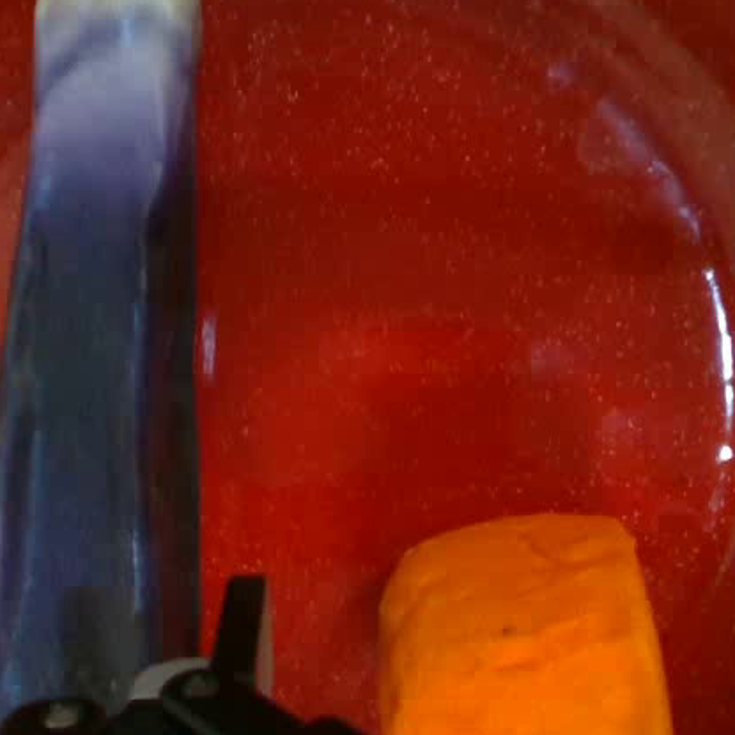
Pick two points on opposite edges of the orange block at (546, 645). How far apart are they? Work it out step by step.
Real span ~ 4.7 cm
Edge pixels: (379, 656), (658, 638)
Span in the image = sqrt((658 - 379)**2 + (656 - 638)**2) = 280 px
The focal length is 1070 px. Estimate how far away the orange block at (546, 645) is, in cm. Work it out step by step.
Distance from the camera = focal length * real span / span in the image = 1070 * 4.7 / 280 = 18.0 cm
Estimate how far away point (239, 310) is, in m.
0.231
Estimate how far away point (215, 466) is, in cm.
23.4
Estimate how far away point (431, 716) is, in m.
0.180
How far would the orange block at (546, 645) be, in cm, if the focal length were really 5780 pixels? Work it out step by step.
Distance from the camera = focal length * real span / span in the image = 5780 * 4.7 / 280 = 97.0 cm
